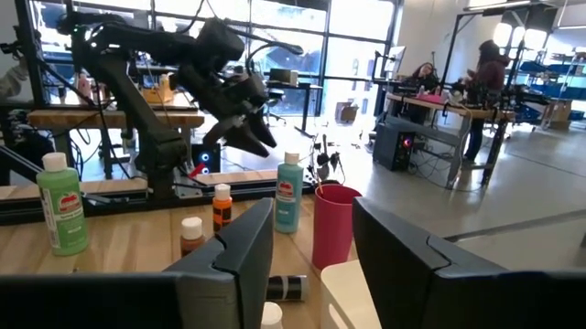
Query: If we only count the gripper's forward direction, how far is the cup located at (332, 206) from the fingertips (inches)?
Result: I'd say 11.7 in.
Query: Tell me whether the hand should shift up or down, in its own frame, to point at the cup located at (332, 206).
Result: Go down.
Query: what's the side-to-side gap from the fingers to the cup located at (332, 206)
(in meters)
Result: Approximately 0.051 m right.
